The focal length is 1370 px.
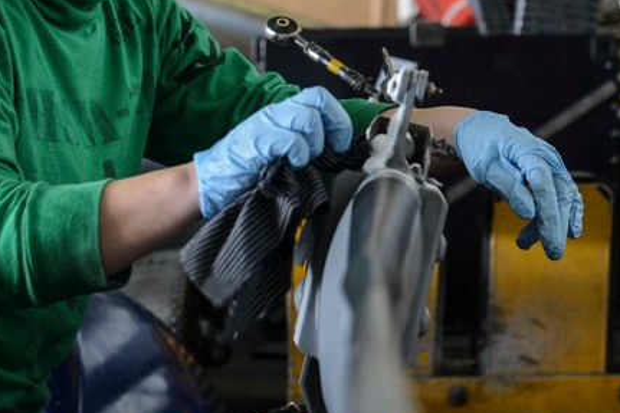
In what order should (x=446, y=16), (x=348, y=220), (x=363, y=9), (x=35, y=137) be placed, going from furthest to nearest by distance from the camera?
1. (x=363, y=9)
2. (x=446, y=16)
3. (x=35, y=137)
4. (x=348, y=220)

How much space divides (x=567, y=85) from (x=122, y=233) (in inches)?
70.2

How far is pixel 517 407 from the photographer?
110 inches

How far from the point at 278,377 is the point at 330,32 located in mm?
1339

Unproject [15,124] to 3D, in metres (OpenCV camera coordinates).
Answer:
(-0.30, -0.08, 1.40)

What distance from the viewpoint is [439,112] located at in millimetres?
1674

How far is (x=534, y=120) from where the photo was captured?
9.33 ft

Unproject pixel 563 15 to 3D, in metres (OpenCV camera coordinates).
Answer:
(0.58, -0.43, 3.06)

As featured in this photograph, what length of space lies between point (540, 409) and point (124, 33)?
1.45 m

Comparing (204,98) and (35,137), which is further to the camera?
(204,98)

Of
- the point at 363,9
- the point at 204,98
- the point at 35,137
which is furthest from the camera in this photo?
the point at 363,9

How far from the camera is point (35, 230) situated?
3.87 ft

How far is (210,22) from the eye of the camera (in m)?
3.64

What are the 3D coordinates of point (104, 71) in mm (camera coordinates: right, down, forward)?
(-242, -160, 1617)

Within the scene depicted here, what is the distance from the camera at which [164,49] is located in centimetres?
178

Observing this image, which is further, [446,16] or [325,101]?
[446,16]

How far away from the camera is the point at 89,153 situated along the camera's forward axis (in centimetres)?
156

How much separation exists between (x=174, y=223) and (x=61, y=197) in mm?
101

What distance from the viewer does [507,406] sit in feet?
9.17

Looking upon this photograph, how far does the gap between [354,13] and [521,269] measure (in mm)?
2958

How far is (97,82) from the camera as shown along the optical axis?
62.8 inches

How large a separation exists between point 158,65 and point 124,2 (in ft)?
0.32

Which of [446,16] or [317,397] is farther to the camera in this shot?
[446,16]
